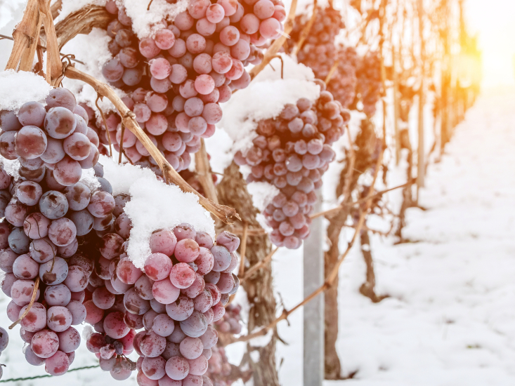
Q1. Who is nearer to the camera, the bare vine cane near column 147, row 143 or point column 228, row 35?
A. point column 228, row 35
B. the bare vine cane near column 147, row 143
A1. B

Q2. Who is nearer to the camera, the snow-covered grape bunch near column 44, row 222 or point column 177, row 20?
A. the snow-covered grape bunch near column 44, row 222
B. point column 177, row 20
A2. A

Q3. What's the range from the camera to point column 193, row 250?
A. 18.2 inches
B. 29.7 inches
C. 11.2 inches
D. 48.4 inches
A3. C

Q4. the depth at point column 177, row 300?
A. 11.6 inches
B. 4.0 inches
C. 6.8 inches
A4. A

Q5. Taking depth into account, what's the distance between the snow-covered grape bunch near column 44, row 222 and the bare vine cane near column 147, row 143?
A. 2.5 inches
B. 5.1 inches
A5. A

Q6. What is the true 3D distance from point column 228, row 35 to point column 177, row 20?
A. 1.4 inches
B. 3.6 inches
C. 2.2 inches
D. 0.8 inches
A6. A

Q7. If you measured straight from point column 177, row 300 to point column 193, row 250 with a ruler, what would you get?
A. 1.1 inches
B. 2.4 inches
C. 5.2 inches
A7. A

